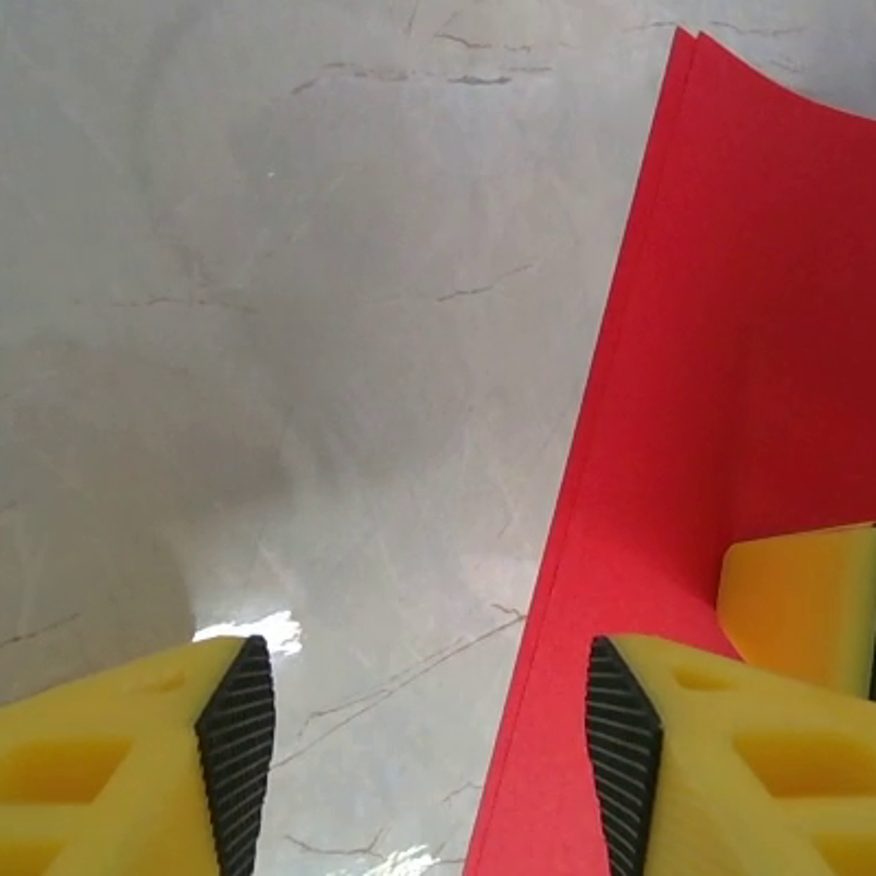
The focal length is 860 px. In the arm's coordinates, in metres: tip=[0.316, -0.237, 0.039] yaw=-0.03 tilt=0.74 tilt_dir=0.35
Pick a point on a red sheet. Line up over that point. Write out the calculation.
Red sheet: pixel (811, 250)
Spot straight below the gripper: (318, 606)
Offset right in the picture ~ 0.111 m
Offset up in the picture ~ 0.038 m
Picture right, in the arm's axes = (cos(yaw), sin(yaw)) = (cos(-0.03), sin(-0.03)) = (1.000, -0.030)
Picture up, in the arm's axes = (-sin(yaw), cos(yaw)) = (0.030, 1.000)
Move = offset right * picture right + offset up * picture up = 0.111 * (1.000, -0.030) + 0.038 * (0.030, 1.000) = (0.112, 0.035) m
New position = tip + move = (0.316, -0.237) + (0.112, 0.035) = (0.428, -0.202) m
Length of the move = sqrt(0.112**2 + 0.035**2) = 0.117 m
Lined up to begin with (within 0.02 m)? 0.117 >= 0.02, so no
